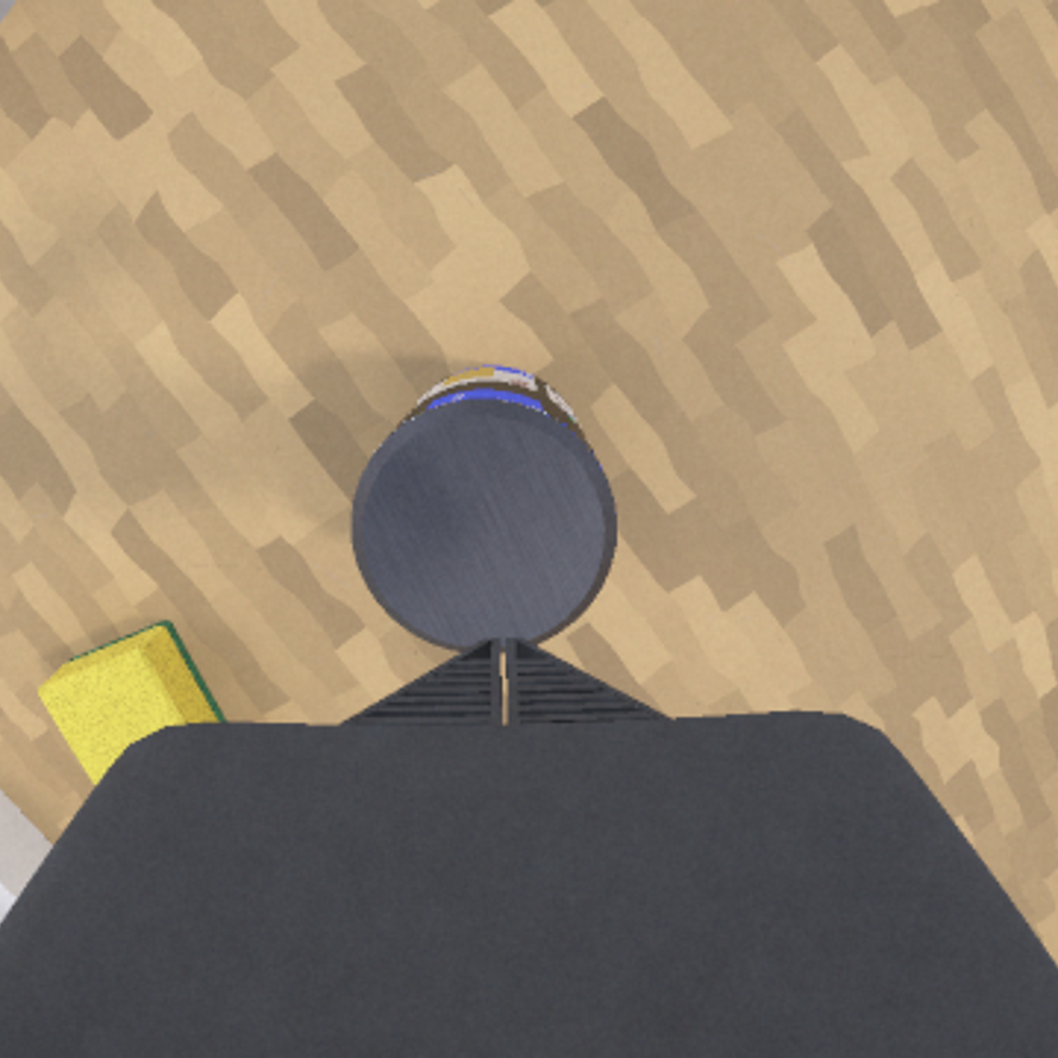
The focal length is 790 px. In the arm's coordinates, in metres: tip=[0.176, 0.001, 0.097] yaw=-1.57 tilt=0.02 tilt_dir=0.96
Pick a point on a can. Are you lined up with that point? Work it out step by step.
Can: at (486, 512)
Spot straight below the gripper: (506, 543)
Offset right in the picture ≈ -0.005 m
Offset up in the picture ≈ 0.009 m
Picture right, in the arm's axes = (cos(yaw), sin(yaw)) = (cos(-1.57), sin(-1.57)) = (0.001, -1.000)
Picture up, in the arm's axes = (-sin(yaw), cos(yaw)) = (1.000, 0.001)
Move = offset right × picture right + offset up × picture up = -0.005 × (0.001, -1.000) + 0.009 × (1.000, 0.001) = (0.009, 0.005) m
New position = tip + move = (0.176, 0.001) + (0.009, 0.005) = (0.185, 0.006) m
Length of the move = √(0.009² + 0.005²) = 0.010 m
Lined up (within 0.02 m)? 0.010 < 0.02, so yes
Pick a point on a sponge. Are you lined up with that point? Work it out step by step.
Sponge: at (127, 695)
Spot straight below the gripper: (506, 543)
Offset right in the picture ≈ -0.167 m
Offset up in the picture ≈ -0.092 m
Picture right, in the arm's axes = (cos(yaw), sin(yaw)) = (cos(-1.57), sin(-1.57)) = (0.001, -1.000)
Picture up, in the arm's axes = (-sin(yaw), cos(yaw)) = (1.000, 0.001)
Move = offset right × picture right + offset up × picture up = -0.167 × (0.001, -1.000) + (-0.092) × (1.000, 0.001) = (-0.092, 0.167) m
New position = tip + move = (0.176, 0.001) + (-0.092, 0.167) = (0.084, 0.168) m
Length of the move = √((-0.092)² + 0.167²) = 0.191 m
Lined up (within 0.02 m)? 0.191 ≥ 0.02, so no
